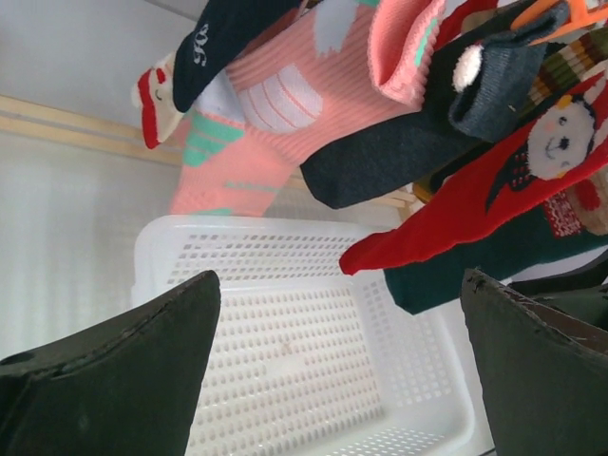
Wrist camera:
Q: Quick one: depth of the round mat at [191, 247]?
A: no round mat visible
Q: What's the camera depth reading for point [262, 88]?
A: 10.1 inches
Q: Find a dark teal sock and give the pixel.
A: [509, 256]
